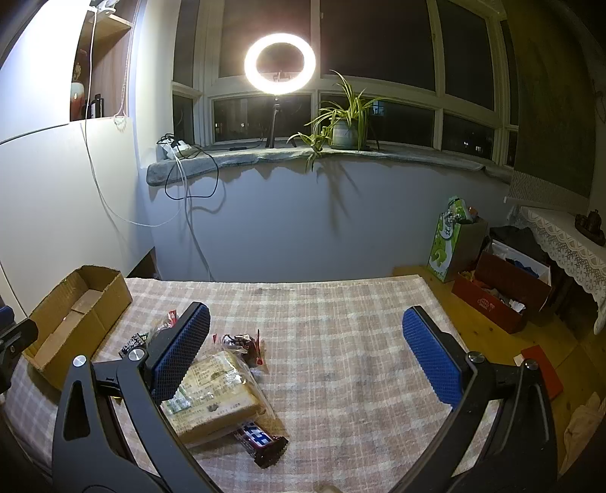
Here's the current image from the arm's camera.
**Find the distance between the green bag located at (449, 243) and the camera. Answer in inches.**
28.8

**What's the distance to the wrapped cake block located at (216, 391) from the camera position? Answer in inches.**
7.1

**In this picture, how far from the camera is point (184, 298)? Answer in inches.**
14.6

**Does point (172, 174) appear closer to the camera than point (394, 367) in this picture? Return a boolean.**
False

